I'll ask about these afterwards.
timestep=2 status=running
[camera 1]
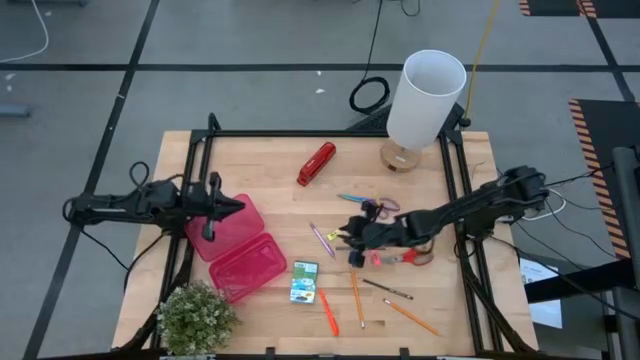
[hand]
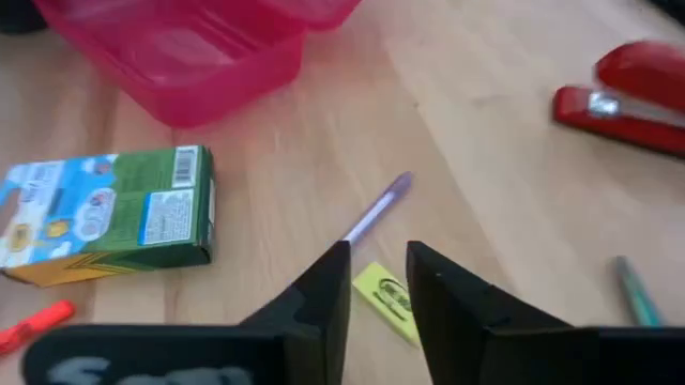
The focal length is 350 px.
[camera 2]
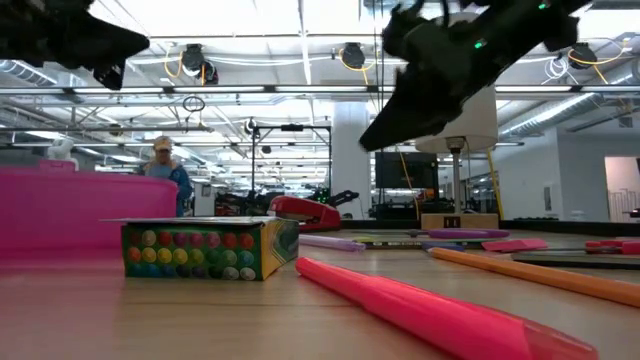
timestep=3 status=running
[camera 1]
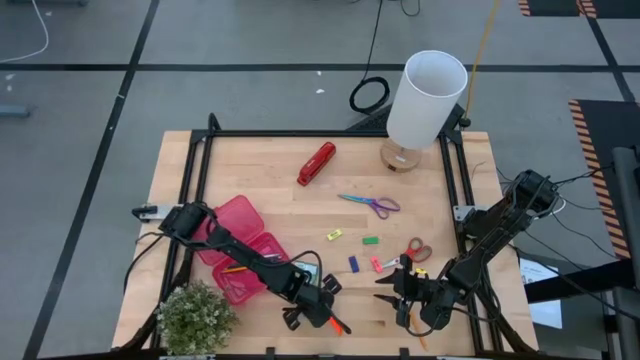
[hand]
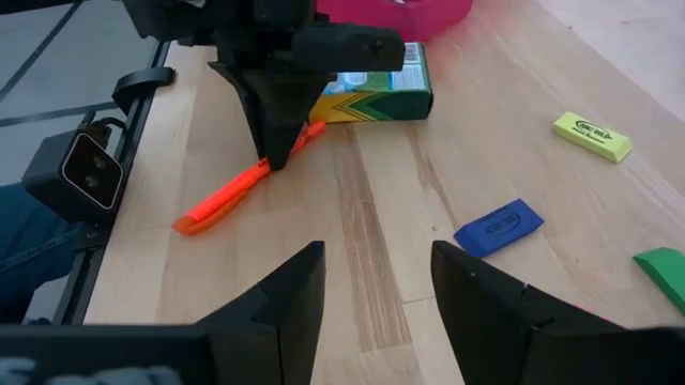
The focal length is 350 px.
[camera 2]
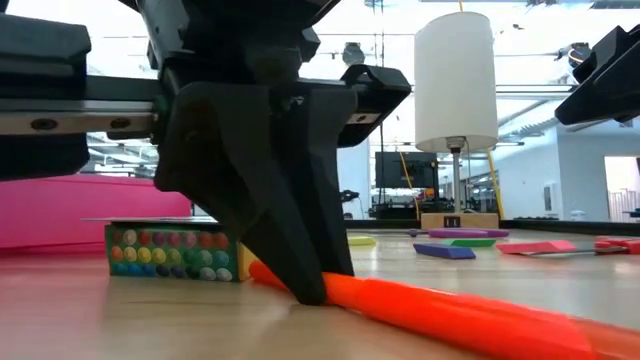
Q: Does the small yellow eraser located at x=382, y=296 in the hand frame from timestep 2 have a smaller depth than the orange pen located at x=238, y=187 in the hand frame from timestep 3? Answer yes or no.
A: Yes.
